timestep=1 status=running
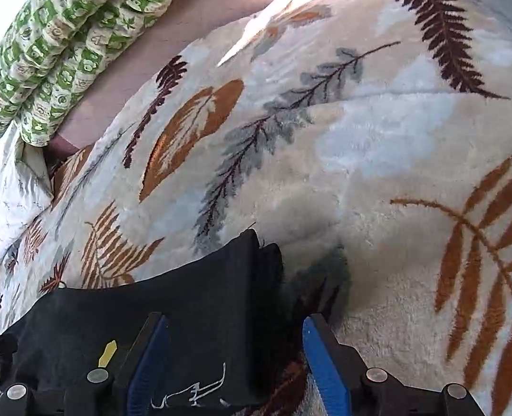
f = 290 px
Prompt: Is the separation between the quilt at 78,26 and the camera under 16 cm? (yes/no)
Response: No.

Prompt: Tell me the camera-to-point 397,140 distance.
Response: 16.8 cm.

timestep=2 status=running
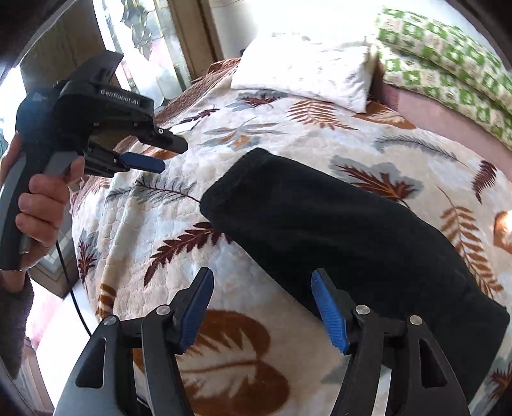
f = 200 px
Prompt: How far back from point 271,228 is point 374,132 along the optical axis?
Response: 12.8 cm.

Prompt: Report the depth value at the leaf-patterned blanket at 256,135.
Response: 33.5 cm.

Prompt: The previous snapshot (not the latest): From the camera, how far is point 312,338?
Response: 10.0 cm.

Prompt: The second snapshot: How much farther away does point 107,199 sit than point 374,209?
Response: 10.3 cm.

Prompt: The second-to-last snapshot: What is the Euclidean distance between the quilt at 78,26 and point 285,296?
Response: 44.1 cm.

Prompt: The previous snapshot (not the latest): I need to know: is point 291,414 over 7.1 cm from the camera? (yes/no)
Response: Yes.

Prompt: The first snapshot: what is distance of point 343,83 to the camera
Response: 21.7 cm.

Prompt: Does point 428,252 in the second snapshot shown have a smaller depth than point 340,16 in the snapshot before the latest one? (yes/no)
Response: Yes.

